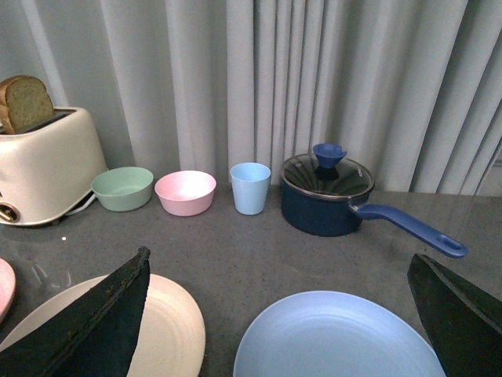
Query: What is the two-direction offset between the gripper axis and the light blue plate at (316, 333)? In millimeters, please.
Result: Move the gripper 71mm right and 267mm down.
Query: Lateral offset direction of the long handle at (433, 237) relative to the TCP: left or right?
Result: right
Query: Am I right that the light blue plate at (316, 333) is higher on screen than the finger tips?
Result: No.
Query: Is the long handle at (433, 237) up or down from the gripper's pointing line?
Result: Move down.
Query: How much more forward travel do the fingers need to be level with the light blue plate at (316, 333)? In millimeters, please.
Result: Roughly 165mm.
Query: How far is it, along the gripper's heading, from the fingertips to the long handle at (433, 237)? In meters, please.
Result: That'd be 0.254m.
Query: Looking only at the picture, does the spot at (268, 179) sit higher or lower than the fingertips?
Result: The spot at (268, 179) is higher in the picture.
